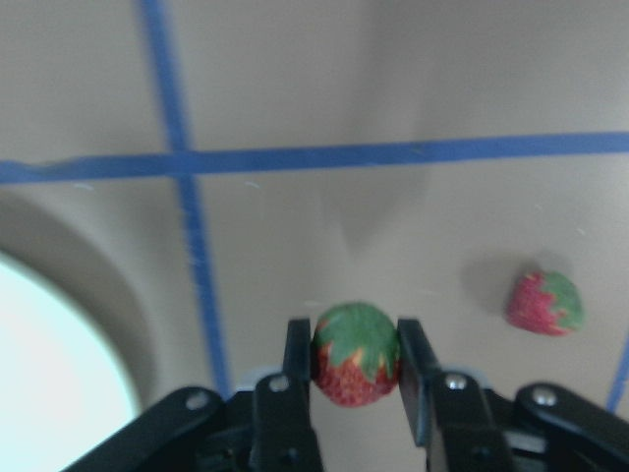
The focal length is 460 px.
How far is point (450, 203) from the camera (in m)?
0.202
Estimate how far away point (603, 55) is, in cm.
18.6
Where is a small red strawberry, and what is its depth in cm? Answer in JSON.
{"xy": [357, 344], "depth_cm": 14.1}
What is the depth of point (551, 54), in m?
0.182
